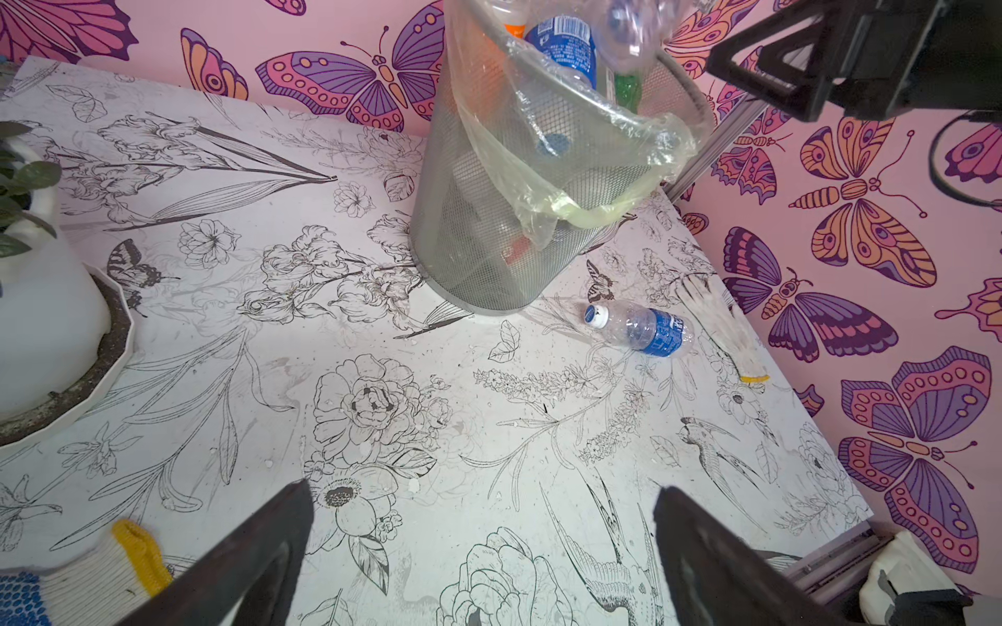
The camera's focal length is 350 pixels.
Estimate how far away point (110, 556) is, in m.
0.244
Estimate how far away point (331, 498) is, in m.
0.310
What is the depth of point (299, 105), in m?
0.553
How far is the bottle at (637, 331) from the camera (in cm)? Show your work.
True size ≈ 5.9 cm
Endpoints: (633, 348), (644, 307)
Apparent size = sqrt((644 - 633)^2 + (348 - 307)^2) = 42 px
Distance from the camera = focal length * true size / apparent size = 350 * 5.9 / 42 = 49.2 cm
